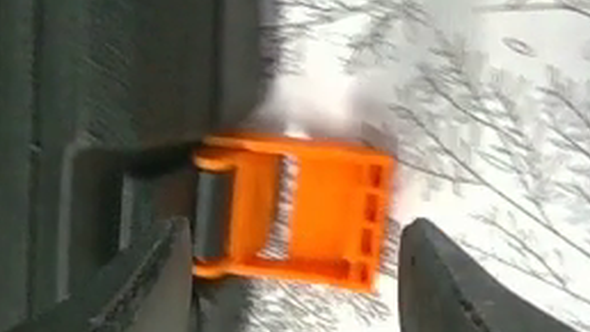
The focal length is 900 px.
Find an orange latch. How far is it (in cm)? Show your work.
Pixel: (341, 186)
Endpoints: (198, 203), (387, 218)
Apparent size = √((387 - 198)² + (218 - 203)²) = 190 px
Actual size ≈ 4.9 cm
Depth = focal length · actual size / apparent size = 900 · 4.9 / 190 = 23.2 cm
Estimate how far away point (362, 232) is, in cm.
23.1
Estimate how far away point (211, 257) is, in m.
0.224
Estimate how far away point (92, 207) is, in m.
0.192
